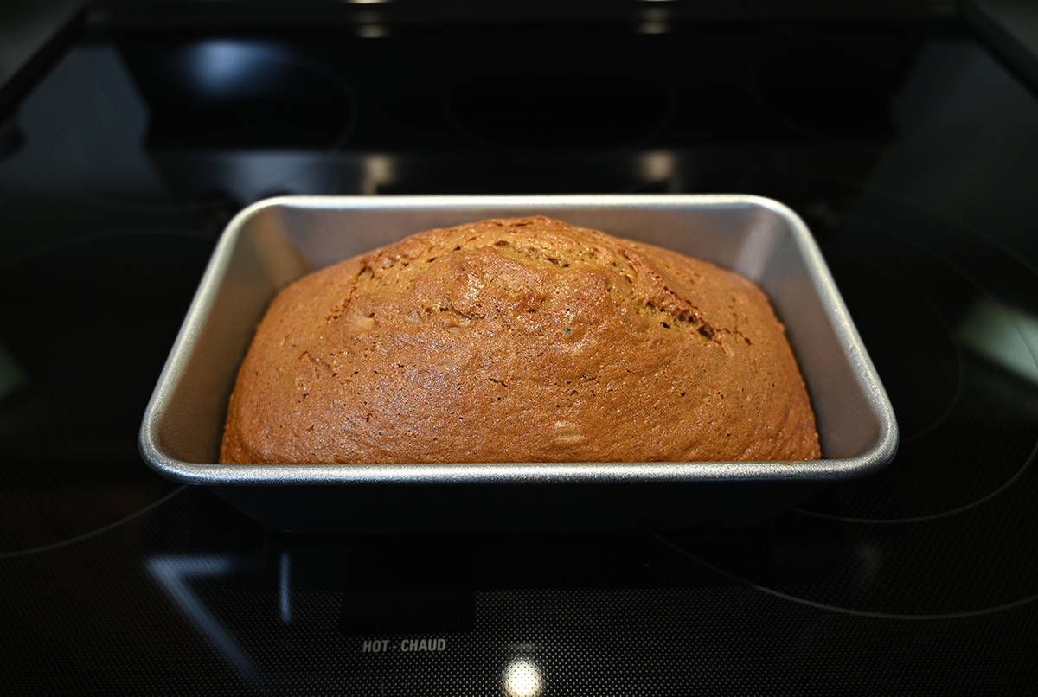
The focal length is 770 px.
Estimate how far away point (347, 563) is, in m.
0.270
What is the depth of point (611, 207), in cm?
31.9
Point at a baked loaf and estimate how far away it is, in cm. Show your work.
Pixel: (519, 358)
Edge pixels: (245, 358), (789, 354)
Apparent size = √((789 − 245)² + (358 − 354)²) = 544 px
Physical size ≈ 18.8 cm
Distance = focal length × physical size ÷ apparent size = 770 × 18.8 ÷ 544 = 26.6 cm
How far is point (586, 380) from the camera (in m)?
0.256
